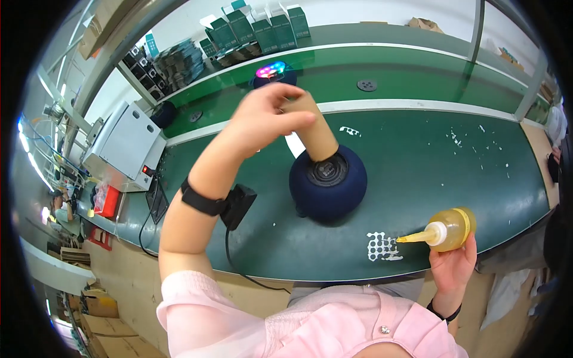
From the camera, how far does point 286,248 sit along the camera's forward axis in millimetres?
333

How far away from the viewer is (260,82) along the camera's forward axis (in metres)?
0.465

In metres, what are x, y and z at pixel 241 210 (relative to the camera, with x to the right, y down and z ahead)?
(-0.079, 0.045, 0.266)

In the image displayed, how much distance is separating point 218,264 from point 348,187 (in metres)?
0.326

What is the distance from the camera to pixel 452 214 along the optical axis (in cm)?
17.7

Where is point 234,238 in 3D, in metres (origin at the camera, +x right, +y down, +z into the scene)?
(-0.130, 0.124, 0.364)

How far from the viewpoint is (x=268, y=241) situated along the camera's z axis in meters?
0.348

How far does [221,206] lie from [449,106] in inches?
26.28

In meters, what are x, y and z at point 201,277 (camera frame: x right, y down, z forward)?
(-0.120, 0.125, 0.191)

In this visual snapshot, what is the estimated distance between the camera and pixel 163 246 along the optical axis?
0.204 meters

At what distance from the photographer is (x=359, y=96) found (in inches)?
29.81

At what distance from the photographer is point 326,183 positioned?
27.3cm

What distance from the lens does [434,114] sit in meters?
0.380

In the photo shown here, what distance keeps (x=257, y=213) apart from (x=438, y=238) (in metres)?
0.330

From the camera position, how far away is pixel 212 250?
1.211ft
